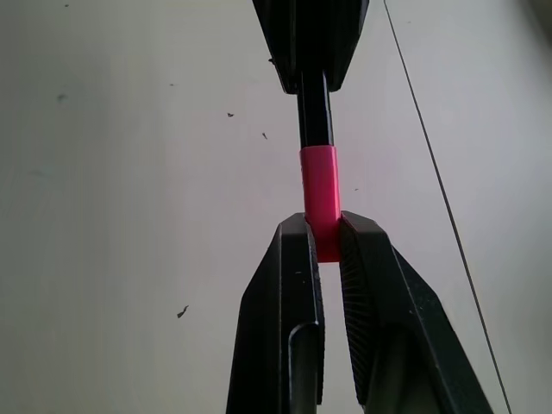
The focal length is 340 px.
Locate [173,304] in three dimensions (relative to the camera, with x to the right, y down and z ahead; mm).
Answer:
(-41, 41, 142)

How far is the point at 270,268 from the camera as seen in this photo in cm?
7.0

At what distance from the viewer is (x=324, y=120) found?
101 mm

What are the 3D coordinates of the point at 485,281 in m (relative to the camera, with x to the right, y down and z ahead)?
(0.119, 0.042, 0.188)

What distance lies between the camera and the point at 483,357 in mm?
173

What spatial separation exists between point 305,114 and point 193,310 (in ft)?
0.305

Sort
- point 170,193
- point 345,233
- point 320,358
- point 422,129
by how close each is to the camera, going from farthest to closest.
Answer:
point 422,129 → point 170,193 → point 345,233 → point 320,358

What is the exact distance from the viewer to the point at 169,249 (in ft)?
0.492

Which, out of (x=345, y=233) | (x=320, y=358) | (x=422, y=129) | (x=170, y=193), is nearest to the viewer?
(x=320, y=358)

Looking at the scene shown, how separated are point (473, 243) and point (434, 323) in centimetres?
16.1

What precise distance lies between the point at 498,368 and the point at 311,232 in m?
0.154

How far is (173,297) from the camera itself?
5.64 inches

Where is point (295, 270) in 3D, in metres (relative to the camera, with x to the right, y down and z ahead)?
(0.005, 0.013, 0.067)

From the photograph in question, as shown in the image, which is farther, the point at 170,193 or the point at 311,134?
the point at 170,193

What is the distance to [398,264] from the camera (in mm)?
69

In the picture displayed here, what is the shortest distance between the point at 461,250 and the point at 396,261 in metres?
0.149

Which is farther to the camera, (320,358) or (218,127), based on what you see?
(218,127)

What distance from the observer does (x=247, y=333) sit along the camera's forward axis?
60 mm

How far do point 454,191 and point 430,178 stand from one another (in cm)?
1.7

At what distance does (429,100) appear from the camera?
0.736 feet

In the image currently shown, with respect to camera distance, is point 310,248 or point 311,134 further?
point 311,134

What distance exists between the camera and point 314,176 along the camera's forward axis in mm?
97
